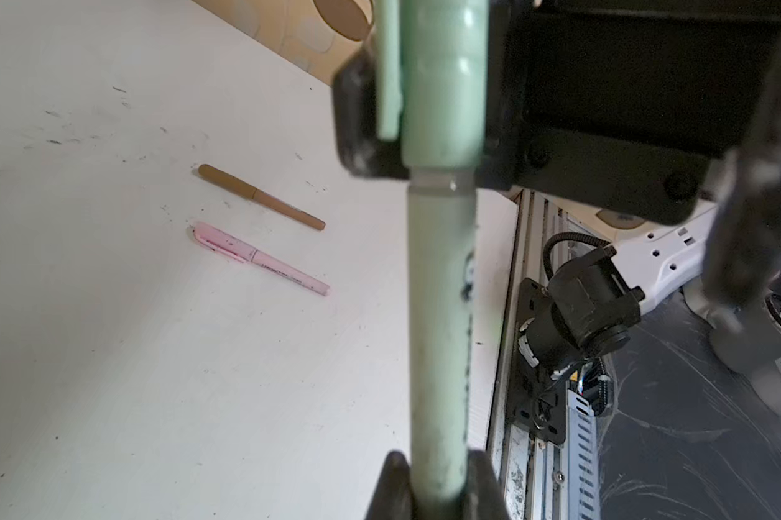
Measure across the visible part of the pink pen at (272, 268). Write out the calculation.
Real size ≈ 13.6 cm
Edges: (193, 228), (325, 295)
Apparent size = √((325 − 193)² + (295 − 228)²) = 148 px
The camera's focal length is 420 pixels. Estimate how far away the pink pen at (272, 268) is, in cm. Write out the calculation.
Distance from the camera = focal length × real size ÷ apparent size = 420 × 13.6 ÷ 148 = 38.6 cm
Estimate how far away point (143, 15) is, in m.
0.547
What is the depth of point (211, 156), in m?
0.461
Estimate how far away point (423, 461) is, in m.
0.076
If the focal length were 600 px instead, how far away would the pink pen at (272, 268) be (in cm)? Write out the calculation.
Distance from the camera = focal length × real size ÷ apparent size = 600 × 13.6 ÷ 148 = 55.1 cm
